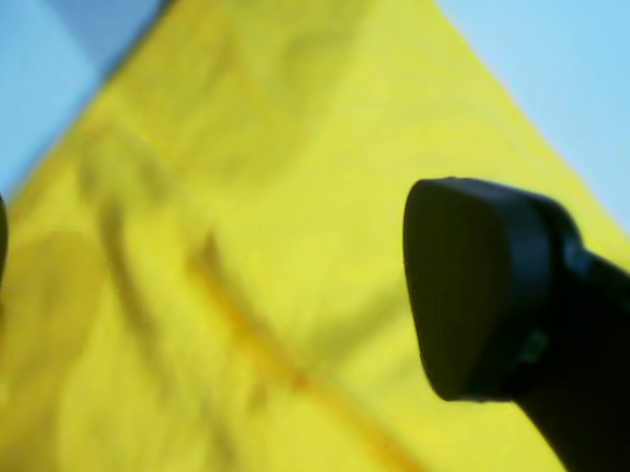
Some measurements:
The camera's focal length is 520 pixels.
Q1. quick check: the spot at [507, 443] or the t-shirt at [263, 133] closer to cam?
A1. the t-shirt at [263, 133]

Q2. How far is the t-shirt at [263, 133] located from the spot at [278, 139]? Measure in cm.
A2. approximately 0.9 cm

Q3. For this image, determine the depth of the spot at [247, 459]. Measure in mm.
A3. approximately 211 mm

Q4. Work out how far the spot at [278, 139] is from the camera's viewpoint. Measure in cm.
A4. approximately 26.3 cm

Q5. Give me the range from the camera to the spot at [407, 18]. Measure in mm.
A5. approximately 348 mm

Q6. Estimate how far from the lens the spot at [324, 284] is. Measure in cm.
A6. approximately 25.4 cm

